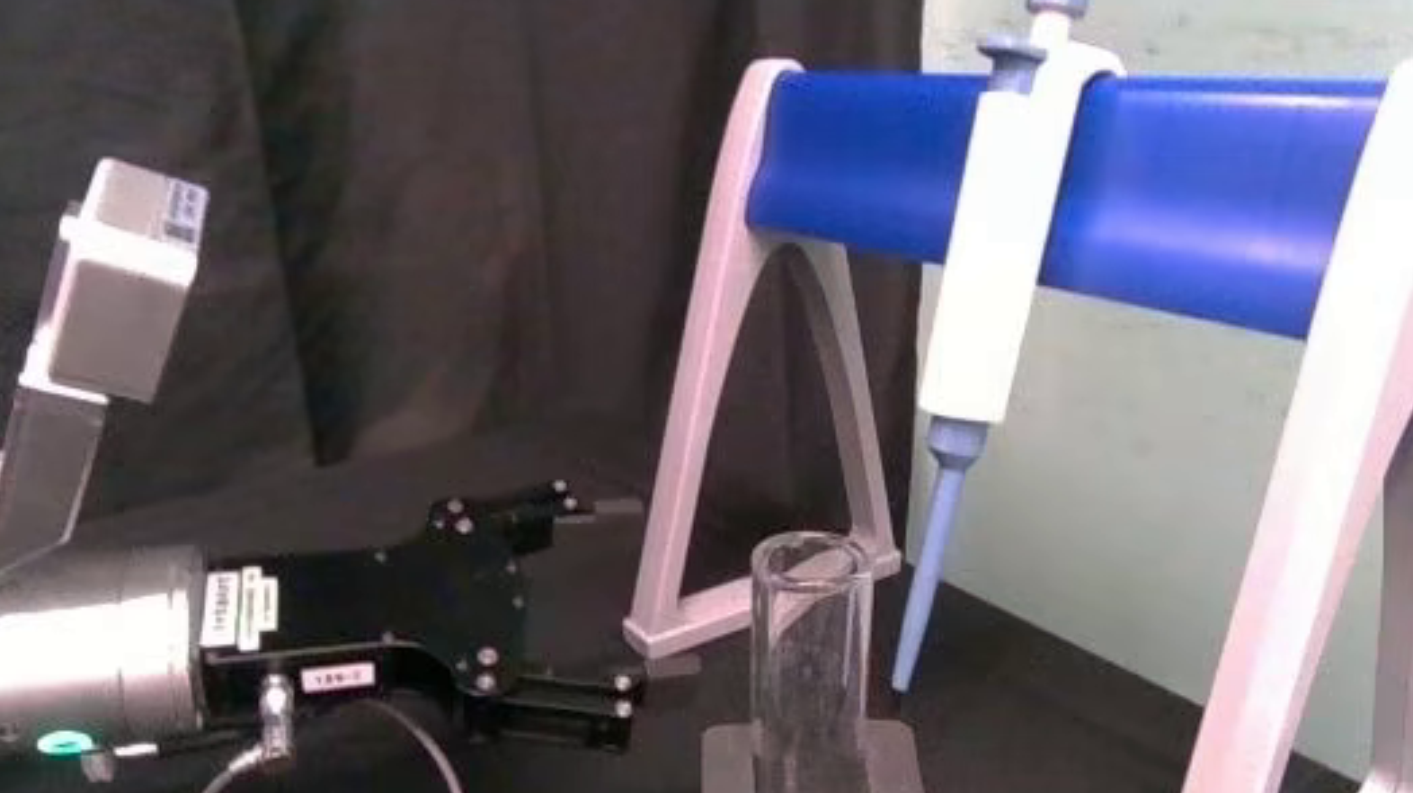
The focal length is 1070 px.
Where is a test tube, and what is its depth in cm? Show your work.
Pixel: (810, 575)
Endpoints: (757, 753), (862, 751)
Apparent size = √((862 - 757)² + (753 - 751)²) = 105 px
Real size ≈ 1.4 cm
Distance from the camera = focal length × real size / apparent size = 1070 × 1.4 / 105 = 14.3 cm
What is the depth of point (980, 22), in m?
0.830
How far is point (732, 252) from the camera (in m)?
0.483
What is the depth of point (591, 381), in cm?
86.1
